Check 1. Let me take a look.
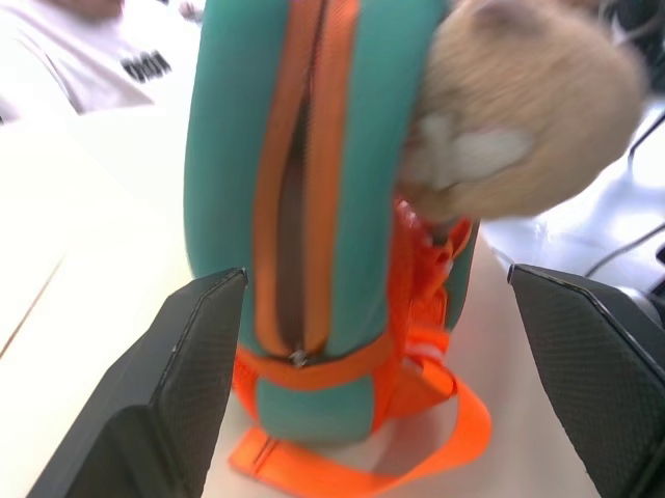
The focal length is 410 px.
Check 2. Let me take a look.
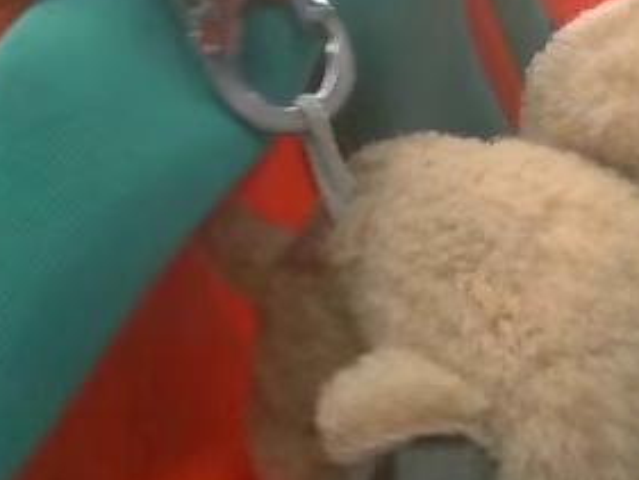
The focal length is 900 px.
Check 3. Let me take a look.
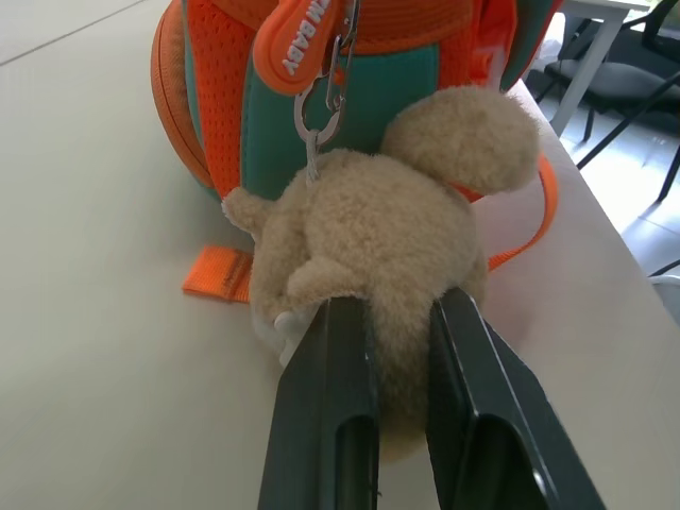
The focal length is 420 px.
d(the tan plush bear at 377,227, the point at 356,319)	0.8 inches.
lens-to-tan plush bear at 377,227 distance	3.3 inches.
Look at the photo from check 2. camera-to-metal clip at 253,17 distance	3.5 inches.
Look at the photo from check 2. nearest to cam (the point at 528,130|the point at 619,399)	The point at 619,399.
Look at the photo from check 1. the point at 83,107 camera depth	27.4 inches.
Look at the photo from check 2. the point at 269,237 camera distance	3.9 inches.
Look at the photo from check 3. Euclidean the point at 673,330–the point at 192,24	8.6 inches.
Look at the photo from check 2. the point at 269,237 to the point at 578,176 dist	1.3 inches.
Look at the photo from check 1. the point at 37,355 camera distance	11.6 inches.
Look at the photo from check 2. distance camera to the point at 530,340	3.0 inches.
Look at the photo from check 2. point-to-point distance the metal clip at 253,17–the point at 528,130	1.3 inches.
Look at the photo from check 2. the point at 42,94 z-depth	3.1 inches.
